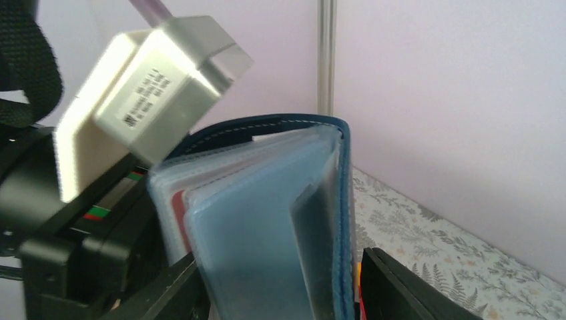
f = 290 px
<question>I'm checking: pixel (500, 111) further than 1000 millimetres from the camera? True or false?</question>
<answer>false</answer>
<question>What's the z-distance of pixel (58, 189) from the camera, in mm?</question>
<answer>roughly 107 millimetres</answer>
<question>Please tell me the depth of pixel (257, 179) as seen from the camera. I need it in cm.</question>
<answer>roughly 7.7 centimetres</answer>
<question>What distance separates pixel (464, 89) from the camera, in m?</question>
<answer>roughly 0.492 metres</answer>
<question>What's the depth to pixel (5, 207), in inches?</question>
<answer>roughly 4.1 inches</answer>
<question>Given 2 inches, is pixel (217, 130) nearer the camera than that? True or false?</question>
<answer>false</answer>
